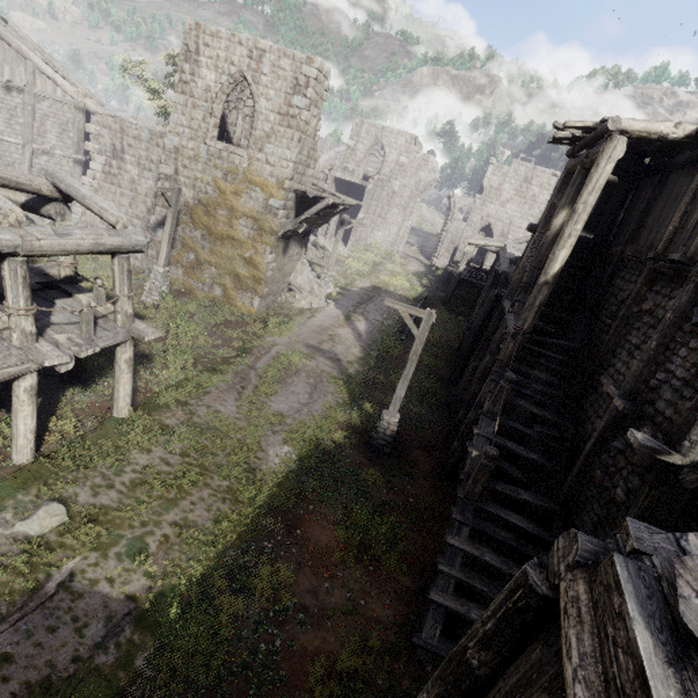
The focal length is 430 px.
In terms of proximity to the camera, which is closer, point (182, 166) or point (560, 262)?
point (560, 262)

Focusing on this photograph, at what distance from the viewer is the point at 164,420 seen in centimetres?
1212

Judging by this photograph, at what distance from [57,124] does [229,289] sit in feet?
51.1

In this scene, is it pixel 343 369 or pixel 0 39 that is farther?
pixel 0 39

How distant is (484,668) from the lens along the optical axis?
484cm

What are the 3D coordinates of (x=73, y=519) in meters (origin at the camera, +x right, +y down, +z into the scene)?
(-5.36, 3.30, 8.69)

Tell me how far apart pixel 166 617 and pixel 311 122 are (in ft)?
59.9

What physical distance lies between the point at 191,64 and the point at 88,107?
11.0 metres

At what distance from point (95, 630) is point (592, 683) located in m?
7.21

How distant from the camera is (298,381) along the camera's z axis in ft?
53.4

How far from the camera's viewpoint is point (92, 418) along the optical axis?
11.6 metres

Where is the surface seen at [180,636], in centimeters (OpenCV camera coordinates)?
(-270, 459, 725)

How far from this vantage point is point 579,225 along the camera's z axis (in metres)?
10.6

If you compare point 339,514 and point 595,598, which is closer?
point 595,598

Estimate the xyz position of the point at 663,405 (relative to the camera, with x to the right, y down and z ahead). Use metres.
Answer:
(5.54, 0.98, 7.64)

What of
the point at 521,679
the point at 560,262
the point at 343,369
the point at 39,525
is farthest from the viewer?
the point at 343,369

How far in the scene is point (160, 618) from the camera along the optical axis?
7.35 m

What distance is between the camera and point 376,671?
25.5 feet

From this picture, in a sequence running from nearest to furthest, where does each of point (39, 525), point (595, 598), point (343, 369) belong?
point (595, 598)
point (39, 525)
point (343, 369)

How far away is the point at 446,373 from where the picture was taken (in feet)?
69.8

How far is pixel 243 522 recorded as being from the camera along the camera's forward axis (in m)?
9.86

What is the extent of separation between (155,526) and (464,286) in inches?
1301

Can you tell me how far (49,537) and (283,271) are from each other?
16.4 metres
